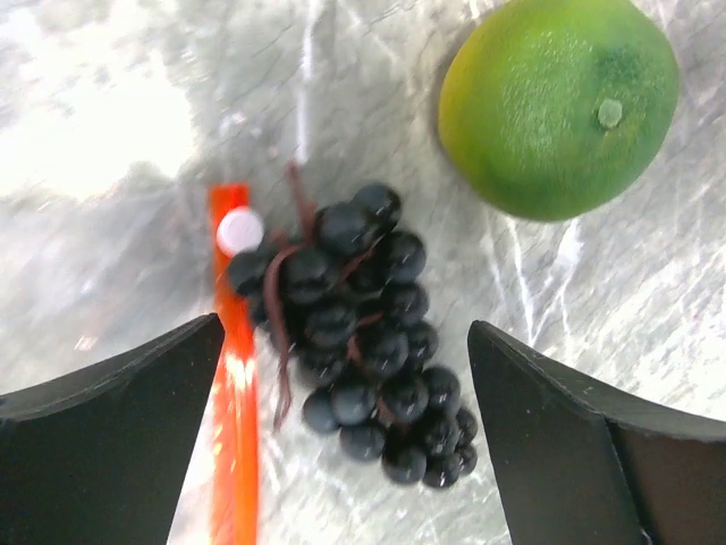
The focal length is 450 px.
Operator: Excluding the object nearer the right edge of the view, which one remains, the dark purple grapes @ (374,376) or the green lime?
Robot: the dark purple grapes
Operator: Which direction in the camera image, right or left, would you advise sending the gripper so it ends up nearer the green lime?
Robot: right
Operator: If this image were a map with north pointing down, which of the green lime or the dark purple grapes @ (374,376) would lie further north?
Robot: the dark purple grapes
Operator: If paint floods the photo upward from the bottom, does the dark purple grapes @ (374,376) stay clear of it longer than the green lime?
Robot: no
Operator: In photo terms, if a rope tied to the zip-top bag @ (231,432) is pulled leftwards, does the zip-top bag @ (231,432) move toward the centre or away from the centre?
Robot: away from the centre
